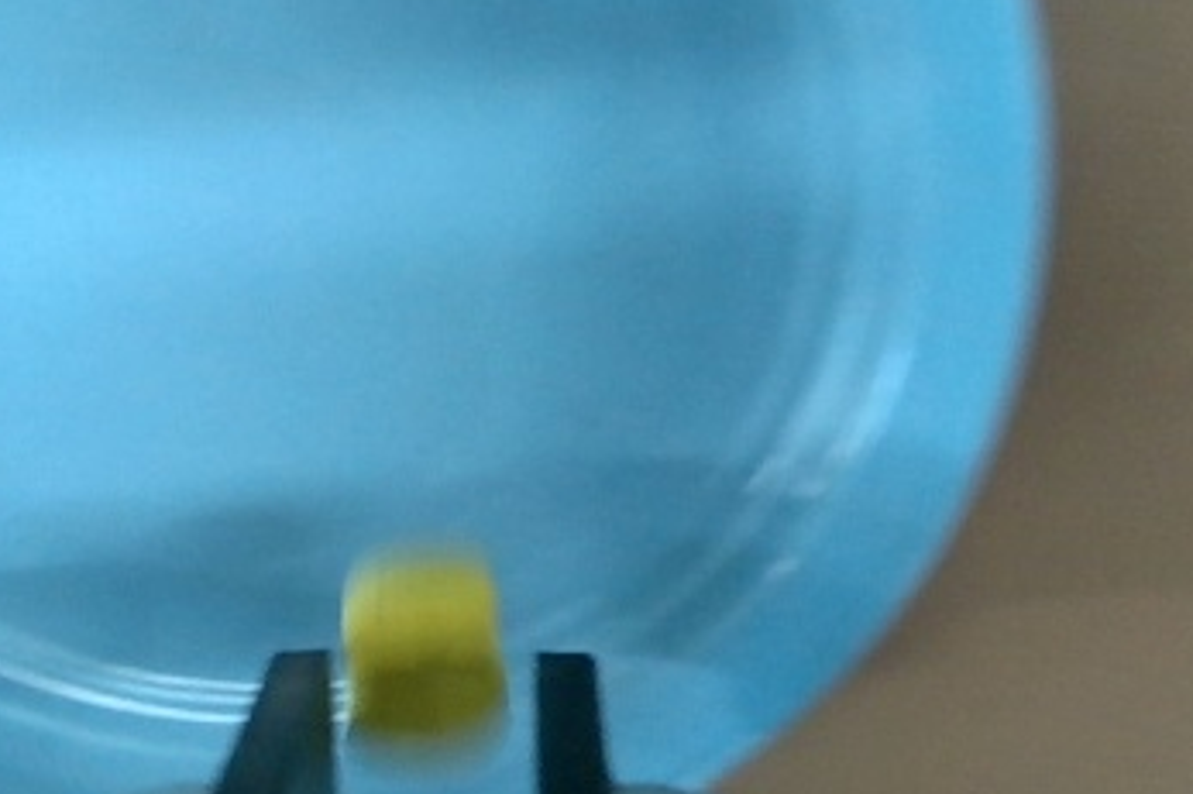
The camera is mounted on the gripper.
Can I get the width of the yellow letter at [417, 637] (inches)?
0.7 in
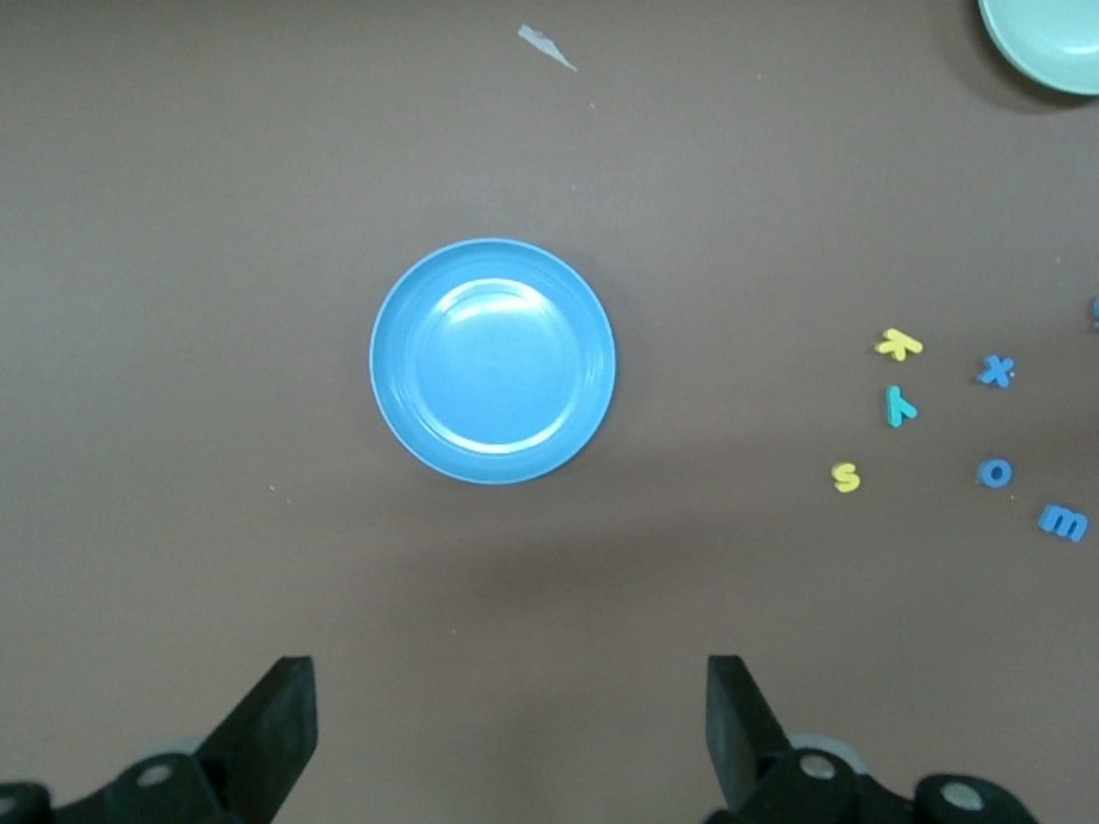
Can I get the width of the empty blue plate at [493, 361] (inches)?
7.9 in
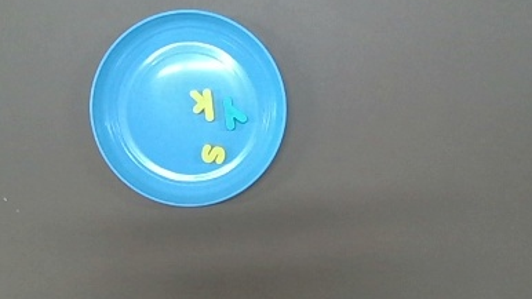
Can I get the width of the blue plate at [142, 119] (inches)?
7.8 in
